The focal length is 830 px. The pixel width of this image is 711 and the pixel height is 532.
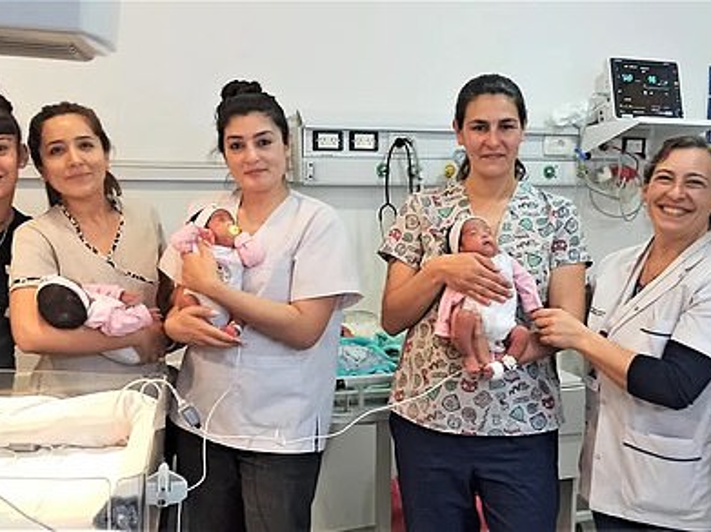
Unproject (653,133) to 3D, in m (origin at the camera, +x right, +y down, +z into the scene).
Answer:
(1.06, -0.47, 2.93)

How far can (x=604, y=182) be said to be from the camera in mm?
3004

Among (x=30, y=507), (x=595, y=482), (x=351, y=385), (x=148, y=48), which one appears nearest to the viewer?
(x=30, y=507)

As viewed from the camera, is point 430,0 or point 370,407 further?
point 430,0

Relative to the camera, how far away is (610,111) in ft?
9.24

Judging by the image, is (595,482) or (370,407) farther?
(370,407)

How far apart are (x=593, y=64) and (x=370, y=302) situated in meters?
1.20

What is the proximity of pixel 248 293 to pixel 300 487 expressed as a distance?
0.41 metres

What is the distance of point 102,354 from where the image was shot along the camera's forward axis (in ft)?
5.58

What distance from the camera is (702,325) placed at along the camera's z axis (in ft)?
4.78

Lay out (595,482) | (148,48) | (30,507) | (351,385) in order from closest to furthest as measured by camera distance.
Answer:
(30,507)
(595,482)
(351,385)
(148,48)

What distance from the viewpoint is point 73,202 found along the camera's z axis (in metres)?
1.78

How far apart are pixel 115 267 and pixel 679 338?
113cm

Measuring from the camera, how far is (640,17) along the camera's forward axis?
9.99ft

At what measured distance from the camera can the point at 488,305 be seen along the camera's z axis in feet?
5.14

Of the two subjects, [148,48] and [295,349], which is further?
[148,48]

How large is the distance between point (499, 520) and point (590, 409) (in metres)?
0.29

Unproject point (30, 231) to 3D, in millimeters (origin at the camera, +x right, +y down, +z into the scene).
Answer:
(-666, -71, 1725)

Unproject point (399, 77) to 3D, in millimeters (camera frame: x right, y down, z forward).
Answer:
(150, -646, 2838)

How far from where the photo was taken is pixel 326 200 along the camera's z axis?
9.22 ft

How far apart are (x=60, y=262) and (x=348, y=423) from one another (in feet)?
2.67

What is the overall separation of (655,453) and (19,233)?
1320 millimetres

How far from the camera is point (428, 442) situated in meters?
1.68
